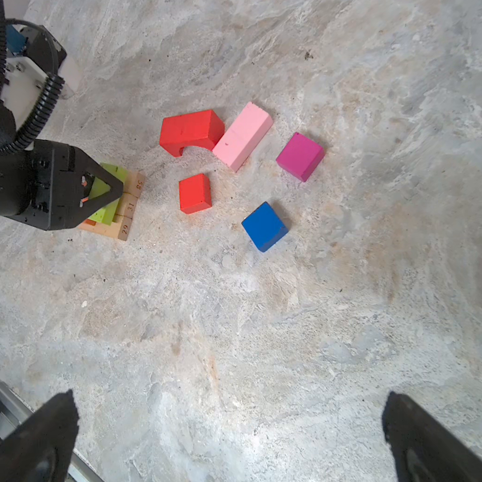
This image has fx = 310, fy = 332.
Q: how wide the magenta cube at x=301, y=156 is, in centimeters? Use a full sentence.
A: The width across the magenta cube at x=301, y=156 works out to 3 cm.
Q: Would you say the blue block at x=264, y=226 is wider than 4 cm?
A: No.
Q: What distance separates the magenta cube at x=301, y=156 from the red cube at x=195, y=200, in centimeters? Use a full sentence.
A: The straight-line distance between the magenta cube at x=301, y=156 and the red cube at x=195, y=200 is 11 cm.
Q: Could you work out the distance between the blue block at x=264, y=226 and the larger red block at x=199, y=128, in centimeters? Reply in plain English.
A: Straight-line distance, the blue block at x=264, y=226 to the larger red block at x=199, y=128: 12 cm.
